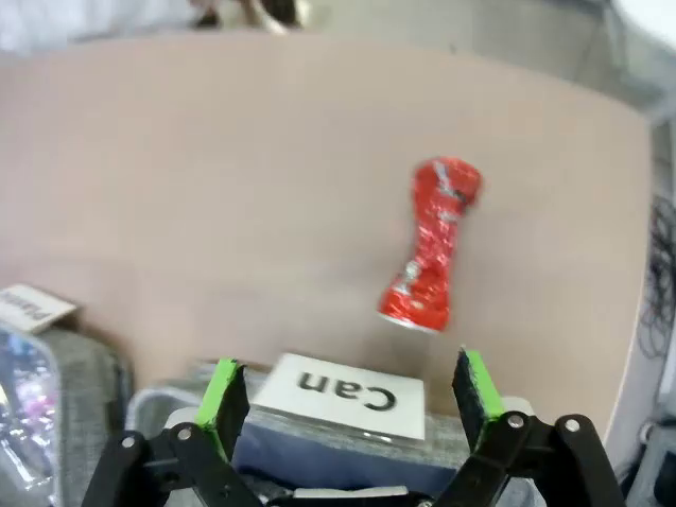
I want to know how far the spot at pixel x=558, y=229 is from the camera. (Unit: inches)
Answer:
Roughly 11.4 in from the viewpoint.
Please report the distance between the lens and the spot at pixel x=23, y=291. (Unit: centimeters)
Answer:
Estimated at 32.4 cm.
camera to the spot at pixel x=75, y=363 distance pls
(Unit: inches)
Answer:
Around 9.7 in.
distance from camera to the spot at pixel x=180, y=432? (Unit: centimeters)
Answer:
Roughly 8.9 cm.
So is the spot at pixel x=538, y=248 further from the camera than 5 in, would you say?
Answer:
Yep.
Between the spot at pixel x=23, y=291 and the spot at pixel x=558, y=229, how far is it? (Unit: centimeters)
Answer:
roughly 54.1 cm
